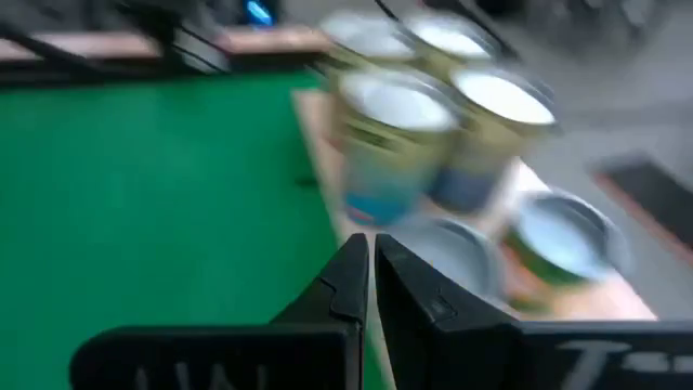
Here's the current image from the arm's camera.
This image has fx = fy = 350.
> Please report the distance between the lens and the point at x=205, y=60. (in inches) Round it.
It's 26 inches away.
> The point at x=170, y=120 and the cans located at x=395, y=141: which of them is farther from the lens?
The farther one is the point at x=170, y=120.
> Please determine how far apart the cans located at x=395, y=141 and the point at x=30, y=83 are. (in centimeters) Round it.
Roughly 70 centimeters in a straight line.
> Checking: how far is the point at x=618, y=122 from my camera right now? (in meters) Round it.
It's 2.14 meters away.
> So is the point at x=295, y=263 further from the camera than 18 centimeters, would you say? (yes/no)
Yes
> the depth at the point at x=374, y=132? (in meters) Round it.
Estimated at 0.21 meters.
